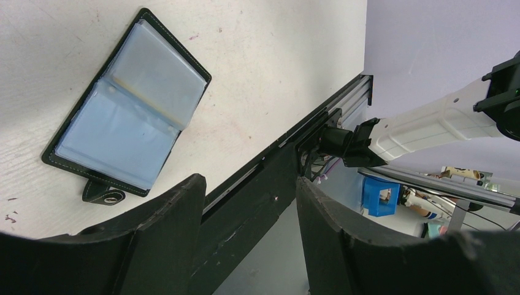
Question: Were the photo reflected across its horizontal midline, where would the stitched black cover near <51, 159> end up, right or left?
Answer: left

Question: Swinging the camera to the left, is the stitched black cover near <51, 159> lost from view earlier or later than the middle of the current shot?
Answer: later

